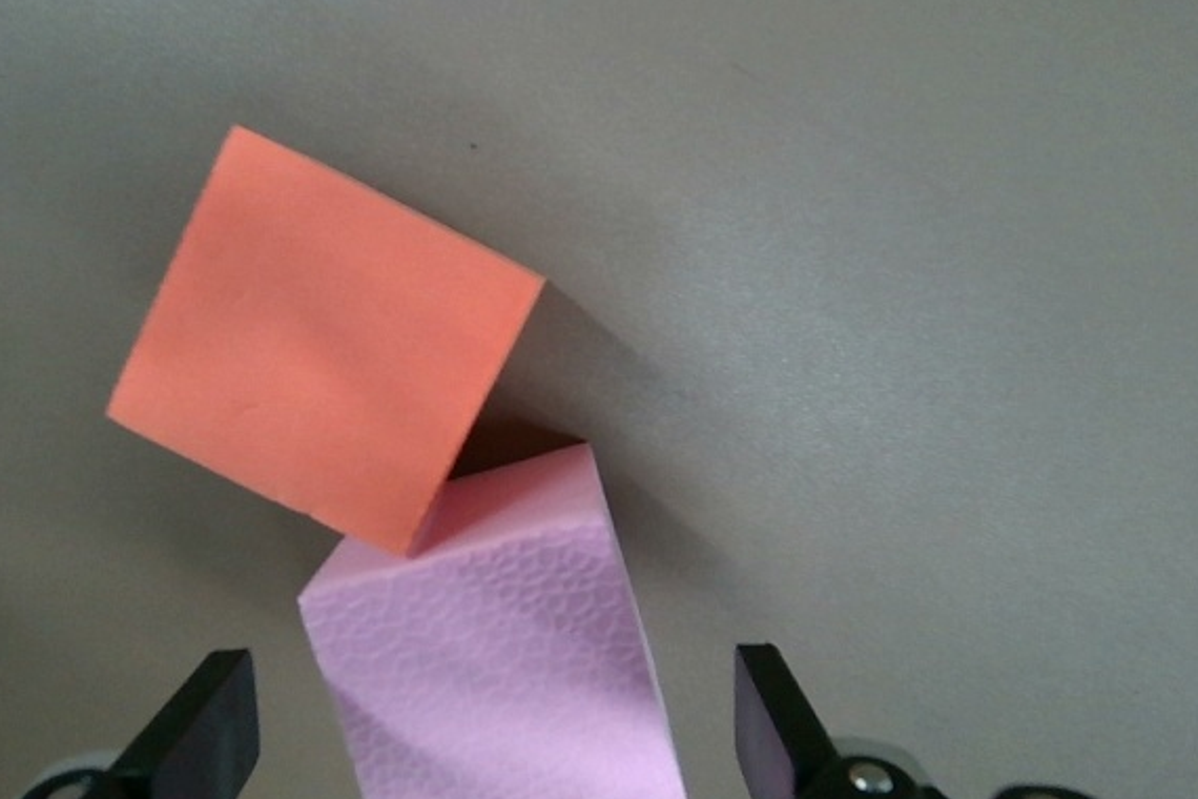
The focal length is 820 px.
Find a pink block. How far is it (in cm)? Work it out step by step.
Location: (488, 667)
Edge pixels: (339, 711), (639, 624)
Size in pixels = sqrt((639 - 339)^2 + (711 - 624)^2) = 312 px
True size: about 5.8 cm
Distance = focal length * true size / size in pixels = 820 * 5.8 / 312 = 15.2 cm
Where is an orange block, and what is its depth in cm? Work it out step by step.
Location: (328, 335)
Edge pixels: (169, 269), (473, 419)
Size in pixels = sqrt((473 - 169)^2 + (419 - 269)^2) = 339 px
True size: about 6.1 cm
Distance = focal length * true size / size in pixels = 820 * 6.1 / 339 = 14.8 cm
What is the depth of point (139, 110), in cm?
20.5
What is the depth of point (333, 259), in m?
0.14
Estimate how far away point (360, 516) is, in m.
0.15
